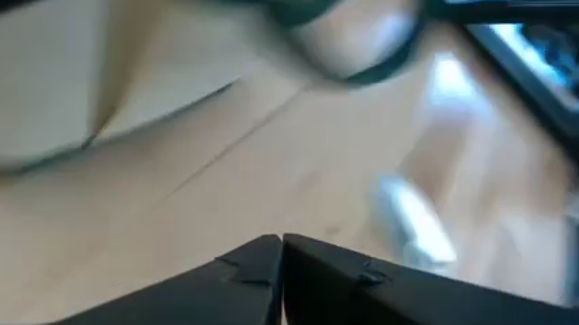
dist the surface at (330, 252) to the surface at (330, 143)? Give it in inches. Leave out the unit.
8.6
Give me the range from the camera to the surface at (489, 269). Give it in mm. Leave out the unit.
344
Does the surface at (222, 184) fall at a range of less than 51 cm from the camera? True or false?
True.
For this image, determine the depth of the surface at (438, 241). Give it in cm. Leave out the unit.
30.3
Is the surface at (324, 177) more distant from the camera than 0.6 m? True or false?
False.
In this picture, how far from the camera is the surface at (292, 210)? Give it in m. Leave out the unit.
0.251
